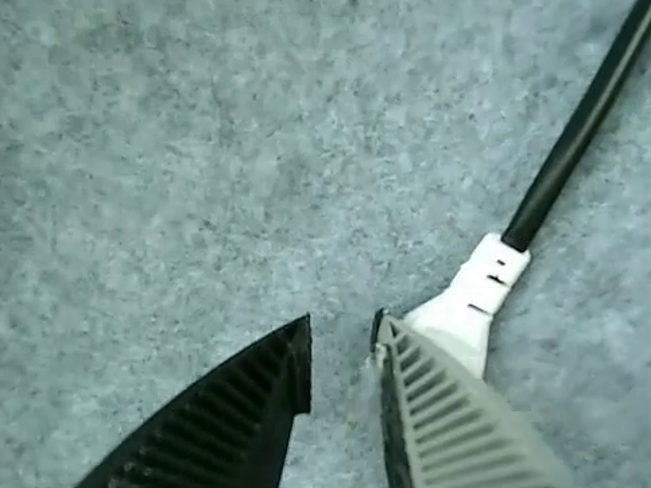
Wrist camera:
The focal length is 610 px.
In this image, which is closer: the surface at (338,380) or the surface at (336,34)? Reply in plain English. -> The surface at (336,34) is in front.
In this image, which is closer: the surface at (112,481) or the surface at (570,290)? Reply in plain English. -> The surface at (112,481) is in front.
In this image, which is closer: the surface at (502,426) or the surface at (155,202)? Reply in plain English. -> The surface at (502,426) is in front.
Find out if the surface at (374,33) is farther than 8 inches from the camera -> No
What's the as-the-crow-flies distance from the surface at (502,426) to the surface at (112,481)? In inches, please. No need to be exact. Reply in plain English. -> Best guess: 2 inches.
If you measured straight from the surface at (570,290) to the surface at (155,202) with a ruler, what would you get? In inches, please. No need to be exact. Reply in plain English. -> That's roughly 3 inches.
